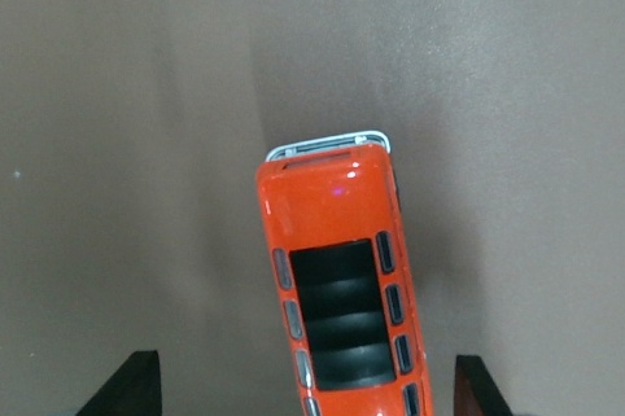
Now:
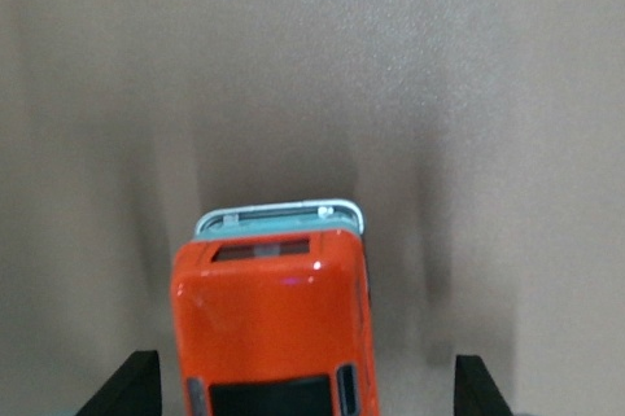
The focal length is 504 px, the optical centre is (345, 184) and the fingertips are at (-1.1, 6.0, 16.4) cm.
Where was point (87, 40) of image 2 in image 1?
[173, 30]
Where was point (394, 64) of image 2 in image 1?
[404, 24]
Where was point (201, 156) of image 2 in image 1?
[264, 109]
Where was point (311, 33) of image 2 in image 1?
[339, 7]
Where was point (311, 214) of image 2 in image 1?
[350, 142]
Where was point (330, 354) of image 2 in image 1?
[370, 224]
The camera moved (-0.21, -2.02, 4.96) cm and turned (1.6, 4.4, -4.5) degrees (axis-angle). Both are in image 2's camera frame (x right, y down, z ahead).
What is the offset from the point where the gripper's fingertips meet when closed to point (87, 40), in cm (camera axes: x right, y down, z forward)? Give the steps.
Match in image 1: (173, 30)
Lens distortion: small
Corrected for the turn = (173, 30) rotated by (-1.6, -4.4, 4.5) degrees = (143, 26)
Parallax in x = 143 − 87 = 56 px
Pixels from centre = 143 − 345 = -202 px
Depth = (focal length × move right − pixels from centre × move ahead) / parallax = (504 × (-0.21) − (-202) × 4.96) / 56 = (-105.84 − (-1001.92)) / 56 = 896.08 / 56 = 16.0 cm
Right of the camera = (x − centre x) × depth / focal length = (87 − 345) × 16.0 / 504 = -8.2 cm
Down from the camera = (y − centre y) × depth / focal length = (40 − 184) × 16.0 / 504 = -4.6 cm
Offset = (right, down, depth) − fingertips = (-8.2, -4.6, 16.0) − (-1.1, 6.0, 16.4) = (-7.1, -10.6, -0.4) cm
Would the fingertips close on that exact spot? no
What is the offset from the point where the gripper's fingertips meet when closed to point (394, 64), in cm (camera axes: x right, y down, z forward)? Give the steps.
Match in image 1: (404, 24)
Lens distortion: small
Corrected for the turn = (404, 24) rotated by (-1.6, -4.4, 4.5) degrees = (376, 44)
Parallax in y = 44 − 64 = -20 px
Pixels from centre = 44 − 184 = -140 px
Depth = (focal length × move down − pixels from centre × move ahead) / parallax = (504 × (-2.02) − (-140) × 4.96) / (-20) = (-1018.08 − (-694.4)) / (-20) = -323.68 / (-20) = 16.2 cm
Right of the camera = (x − centre x) × depth / focal length = (394 − 345) × 16.2 / 504 = 1.6 cm
Down from the camera = (y − centre y) × depth / focal length = (64 − 184) × 16.2 / 504 = -3.9 cm
Offset = (right, down, depth) − fingertips = (1.6, -3.9, 16.2) − (-1.1, 6.0, 16.4) = (2.7, -9.9, -0.2) cm
Would the fingertips close on that exact spot? no
